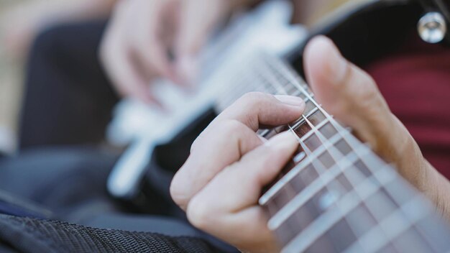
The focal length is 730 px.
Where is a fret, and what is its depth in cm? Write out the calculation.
Pixel: (308, 190)
Edges: (267, 225), (354, 154)
Size in the image = sqrt((354 - 267)**2 + (225 - 154)**2) = 112 px
Physical size ~ 4.6 cm
Distance = focal length * physical size / size in the image = 730 * 4.6 / 112 = 30.0 cm
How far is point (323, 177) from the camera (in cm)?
30.3
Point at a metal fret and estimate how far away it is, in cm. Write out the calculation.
Pixel: (298, 169)
Edges: (259, 202), (348, 132)
Size in the image = sqrt((348 - 259)**2 + (202 - 132)**2) = 113 px
Physical size ~ 4.9 cm
Distance = focal length * physical size / size in the image = 730 * 4.9 / 113 = 31.7 cm
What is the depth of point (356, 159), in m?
0.302
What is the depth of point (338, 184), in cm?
29.7
